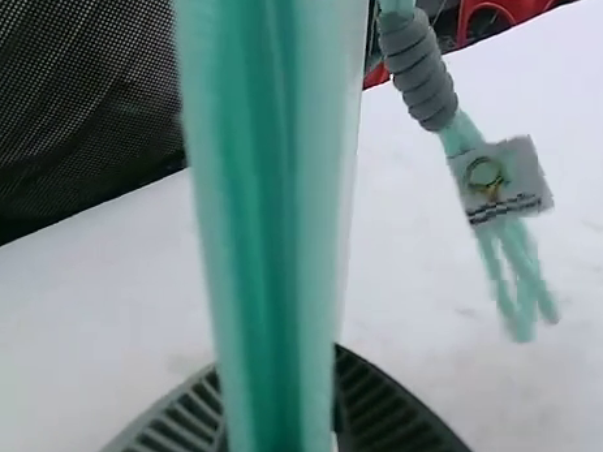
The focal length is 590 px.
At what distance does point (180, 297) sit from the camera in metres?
0.344

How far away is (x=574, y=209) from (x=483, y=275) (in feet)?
0.217

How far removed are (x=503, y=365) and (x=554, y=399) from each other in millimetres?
25

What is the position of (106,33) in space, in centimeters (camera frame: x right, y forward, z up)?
(-17.9, 55.0, 17.7)

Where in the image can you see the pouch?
(271, 186)

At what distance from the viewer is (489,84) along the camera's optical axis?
1.423 feet

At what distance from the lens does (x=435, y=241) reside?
322mm

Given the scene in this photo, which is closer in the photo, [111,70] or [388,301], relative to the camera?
[388,301]

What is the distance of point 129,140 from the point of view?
0.635m

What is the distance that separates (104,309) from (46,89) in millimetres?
309

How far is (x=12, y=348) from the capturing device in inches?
13.74

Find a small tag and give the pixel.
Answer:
(500, 180)

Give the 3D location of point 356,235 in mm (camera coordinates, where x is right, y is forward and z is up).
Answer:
(32, 345, -5)

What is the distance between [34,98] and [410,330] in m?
0.459

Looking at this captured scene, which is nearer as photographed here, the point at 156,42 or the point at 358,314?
the point at 358,314

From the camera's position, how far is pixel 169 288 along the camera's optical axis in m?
0.353

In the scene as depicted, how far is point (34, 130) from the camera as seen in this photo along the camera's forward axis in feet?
1.960

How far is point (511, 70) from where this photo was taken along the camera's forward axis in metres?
0.440

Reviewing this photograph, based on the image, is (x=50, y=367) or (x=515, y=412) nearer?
(x=515, y=412)
